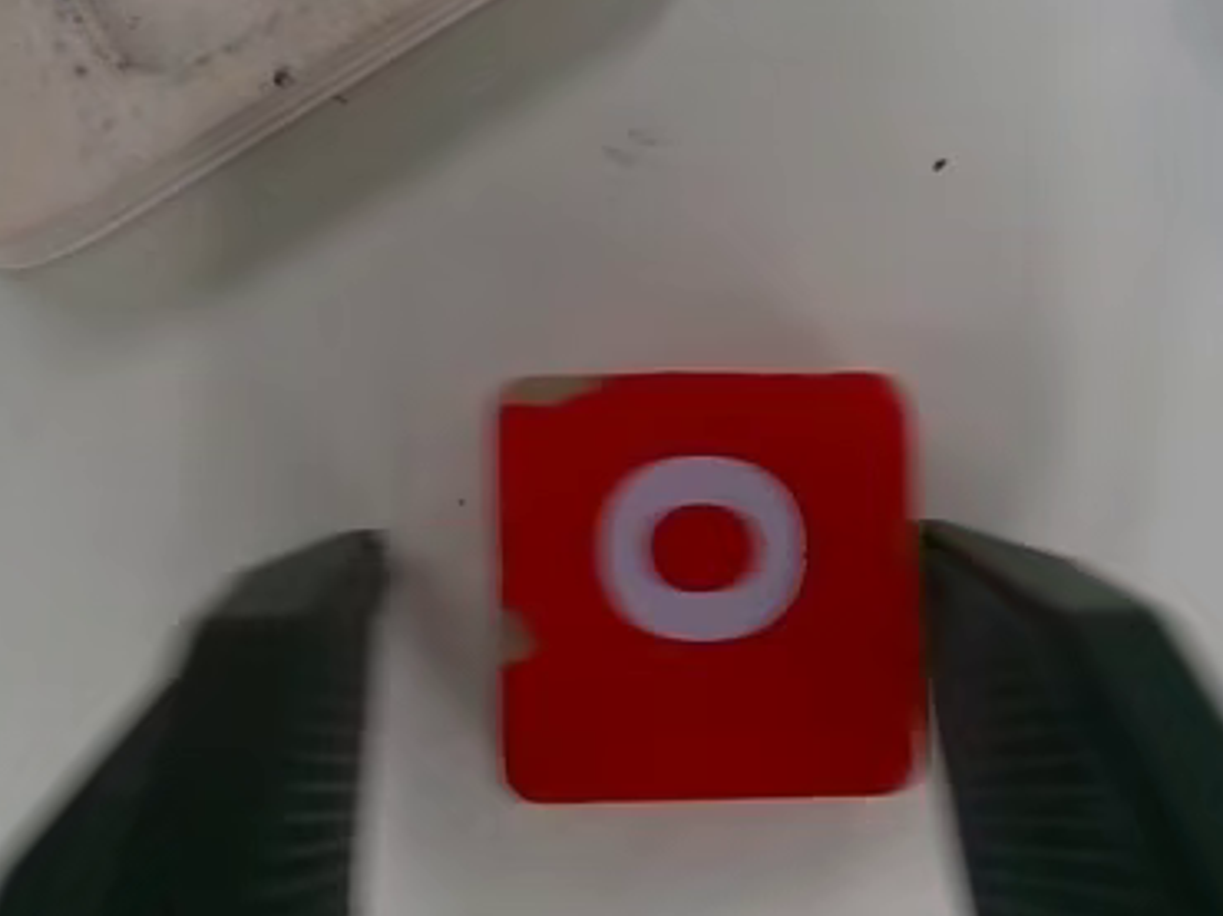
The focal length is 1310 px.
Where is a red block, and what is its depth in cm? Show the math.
Pixel: (709, 540)
Edges: (705, 373), (715, 800)
Size in pixels = √((715 − 705)² + (800 − 373)²) = 427 px
Actual size ≈ 3.3 cm
Depth = focal length × actual size ÷ size in pixels = 1310 × 3.3 ÷ 427 = 10.1 cm
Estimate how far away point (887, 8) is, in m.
0.12
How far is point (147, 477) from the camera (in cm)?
11.0
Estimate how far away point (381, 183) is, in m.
0.11
